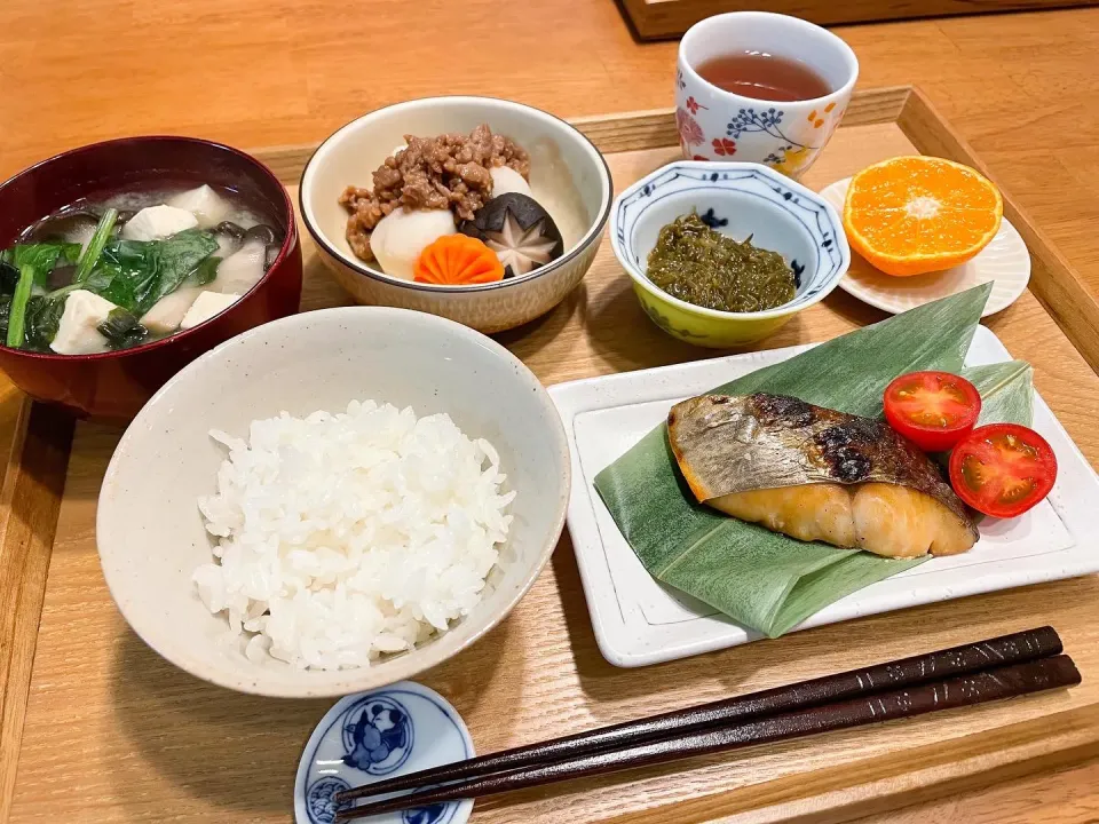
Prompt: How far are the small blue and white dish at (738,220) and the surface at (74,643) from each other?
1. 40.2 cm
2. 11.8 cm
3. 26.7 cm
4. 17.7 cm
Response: 3

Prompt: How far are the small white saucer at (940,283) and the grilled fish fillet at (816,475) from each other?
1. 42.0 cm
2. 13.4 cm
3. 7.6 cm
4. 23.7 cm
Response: 2

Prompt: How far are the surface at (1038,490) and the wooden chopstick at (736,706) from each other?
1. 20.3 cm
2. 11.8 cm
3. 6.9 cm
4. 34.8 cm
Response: 2

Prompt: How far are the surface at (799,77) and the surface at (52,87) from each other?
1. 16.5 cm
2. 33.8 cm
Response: 2

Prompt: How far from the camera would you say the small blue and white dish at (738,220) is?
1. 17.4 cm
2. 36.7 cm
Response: 2

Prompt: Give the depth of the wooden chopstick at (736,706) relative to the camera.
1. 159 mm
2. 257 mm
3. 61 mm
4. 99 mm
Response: 2

